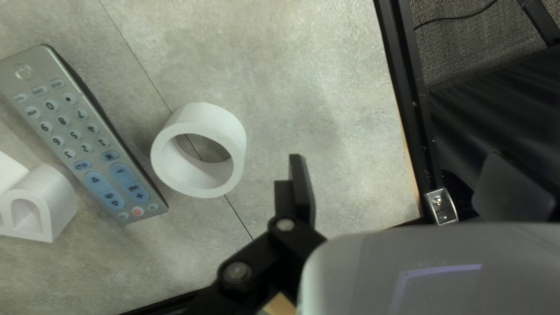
**Is the surface at (30, 284) set back farther from the camera than the surface at (179, 31)? (yes/no)**
Yes

